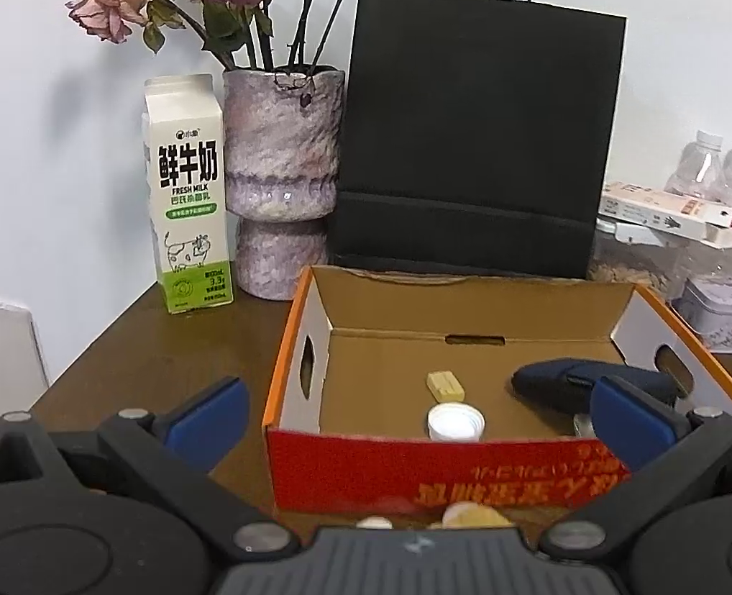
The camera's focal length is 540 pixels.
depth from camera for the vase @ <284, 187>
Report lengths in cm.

~50.6 centimetres

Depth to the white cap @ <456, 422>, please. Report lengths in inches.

~15.0 inches

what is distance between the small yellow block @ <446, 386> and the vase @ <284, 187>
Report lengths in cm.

~24.1 centimetres

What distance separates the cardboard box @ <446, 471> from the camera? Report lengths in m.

~0.295 metres

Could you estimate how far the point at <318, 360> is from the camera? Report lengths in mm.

~442 millimetres

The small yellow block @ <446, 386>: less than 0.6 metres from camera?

yes

